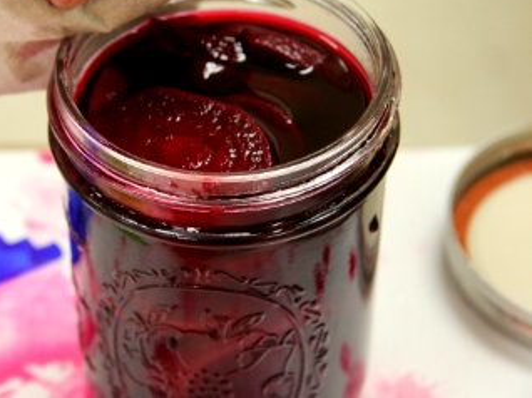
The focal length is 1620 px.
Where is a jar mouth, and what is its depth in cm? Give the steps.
Position in the image: (271, 178)
Endpoints: (57, 134), (395, 61)
Size in the image = sqrt((395 - 57)^2 + (134 - 61)^2) = 346 px
Physical size ≈ 8.2 cm
Distance from the camera = focal length * physical size / size in the image = 1620 * 8.2 / 346 = 38.4 cm
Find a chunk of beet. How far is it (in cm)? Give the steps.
Position in the image: (184, 131)
Endpoints: (97, 114), (270, 149)
Size in the image = sqrt((270 - 97)^2 + (149 - 114)^2) = 177 px
Physical size ≈ 4.2 cm
Distance from the camera = focal length * physical size / size in the image = 1620 * 4.2 / 177 = 38.4 cm
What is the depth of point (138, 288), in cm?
39.1
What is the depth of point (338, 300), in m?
0.404
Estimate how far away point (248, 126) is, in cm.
39.0
